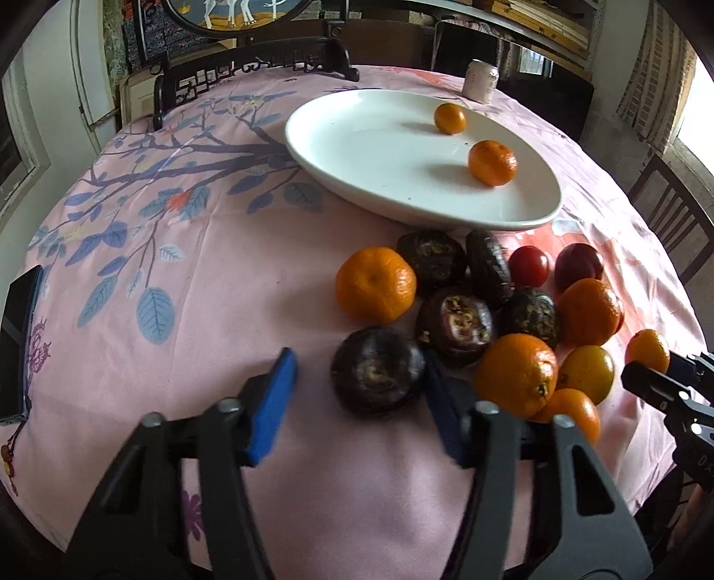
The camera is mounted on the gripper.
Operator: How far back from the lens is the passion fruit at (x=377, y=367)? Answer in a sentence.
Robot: It's roughly 10.5 centimetres from the lens.
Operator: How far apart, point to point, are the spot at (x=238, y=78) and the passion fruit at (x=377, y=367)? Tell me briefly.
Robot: Around 62.4 centimetres, point to point.
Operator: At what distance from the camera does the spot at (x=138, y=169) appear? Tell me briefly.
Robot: 23.0 centimetres or so.
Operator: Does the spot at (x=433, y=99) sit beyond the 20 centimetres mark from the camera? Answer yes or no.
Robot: yes
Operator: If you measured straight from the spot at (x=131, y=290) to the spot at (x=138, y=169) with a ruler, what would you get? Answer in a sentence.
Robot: The distance is about 20.7 centimetres.
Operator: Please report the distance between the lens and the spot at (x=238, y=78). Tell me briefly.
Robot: Estimated at 42.3 centimetres.
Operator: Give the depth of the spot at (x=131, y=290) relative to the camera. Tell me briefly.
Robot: Roughly 13.5 centimetres.
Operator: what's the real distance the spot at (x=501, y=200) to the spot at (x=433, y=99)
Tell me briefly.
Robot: Looks like 18.2 centimetres.
